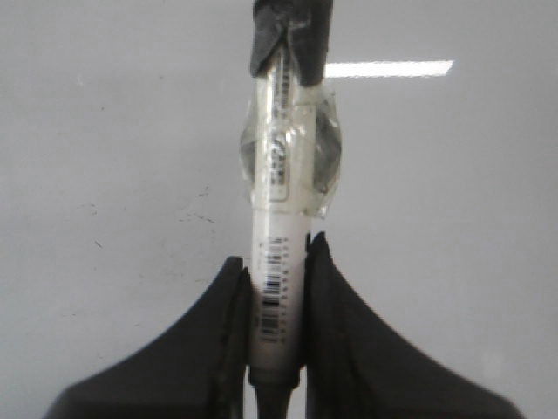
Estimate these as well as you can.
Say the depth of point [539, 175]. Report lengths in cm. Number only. 22.8
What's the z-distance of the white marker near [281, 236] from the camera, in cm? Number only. 10.6
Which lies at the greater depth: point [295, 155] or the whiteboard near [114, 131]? whiteboard near [114, 131]
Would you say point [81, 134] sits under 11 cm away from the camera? no
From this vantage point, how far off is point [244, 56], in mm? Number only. 210
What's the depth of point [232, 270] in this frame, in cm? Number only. 10.9
